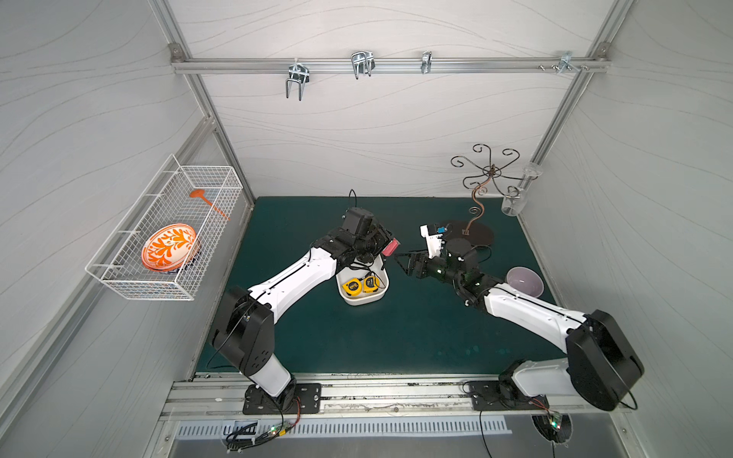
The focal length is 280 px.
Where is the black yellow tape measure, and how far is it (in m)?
(371, 283), 0.943 m
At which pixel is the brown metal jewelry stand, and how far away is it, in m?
(477, 181), 0.827 m
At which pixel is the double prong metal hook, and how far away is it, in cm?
(299, 73), 79.7 cm
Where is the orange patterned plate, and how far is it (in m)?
(171, 248), 0.650 m
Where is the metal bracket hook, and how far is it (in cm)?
(566, 63), 78.4 cm
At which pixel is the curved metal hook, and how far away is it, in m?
(364, 62), 0.784 m
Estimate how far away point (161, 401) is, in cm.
73.2
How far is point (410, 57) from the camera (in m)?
0.825
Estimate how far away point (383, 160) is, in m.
1.134
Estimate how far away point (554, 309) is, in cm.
50.9
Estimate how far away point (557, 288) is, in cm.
102.0
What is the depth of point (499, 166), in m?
0.883
